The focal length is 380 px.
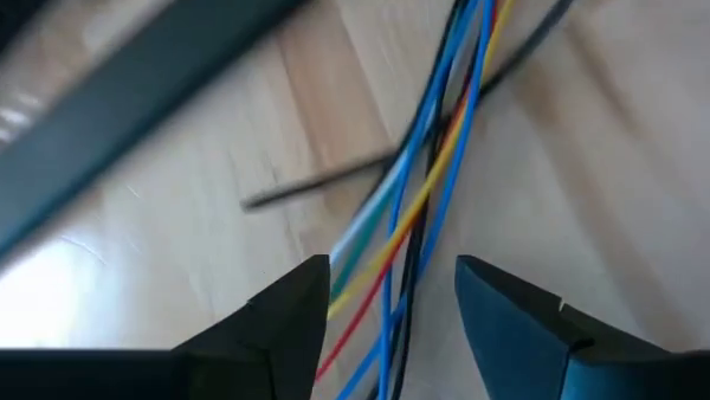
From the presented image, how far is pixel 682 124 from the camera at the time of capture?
104 millimetres

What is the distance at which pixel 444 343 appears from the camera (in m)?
0.11

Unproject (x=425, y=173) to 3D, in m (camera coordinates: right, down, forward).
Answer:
(0.023, -0.009, 0.124)

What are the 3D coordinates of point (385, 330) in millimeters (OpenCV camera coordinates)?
(9, 40, 116)

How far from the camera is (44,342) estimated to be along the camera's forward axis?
0.520 ft

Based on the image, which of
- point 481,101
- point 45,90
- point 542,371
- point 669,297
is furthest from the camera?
point 45,90

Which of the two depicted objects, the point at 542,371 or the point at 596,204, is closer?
the point at 542,371

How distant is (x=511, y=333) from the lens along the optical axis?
77mm

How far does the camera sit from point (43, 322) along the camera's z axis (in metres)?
0.16

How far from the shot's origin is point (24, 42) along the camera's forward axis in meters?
0.22

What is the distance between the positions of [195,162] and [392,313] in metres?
0.10

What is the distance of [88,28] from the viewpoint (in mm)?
207

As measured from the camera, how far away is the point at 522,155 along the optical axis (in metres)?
0.12

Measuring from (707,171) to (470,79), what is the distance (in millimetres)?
69

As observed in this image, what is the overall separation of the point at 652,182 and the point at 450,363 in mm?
75

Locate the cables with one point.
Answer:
[437, 167]

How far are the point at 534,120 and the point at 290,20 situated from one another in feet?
0.34

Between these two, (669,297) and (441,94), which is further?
(441,94)
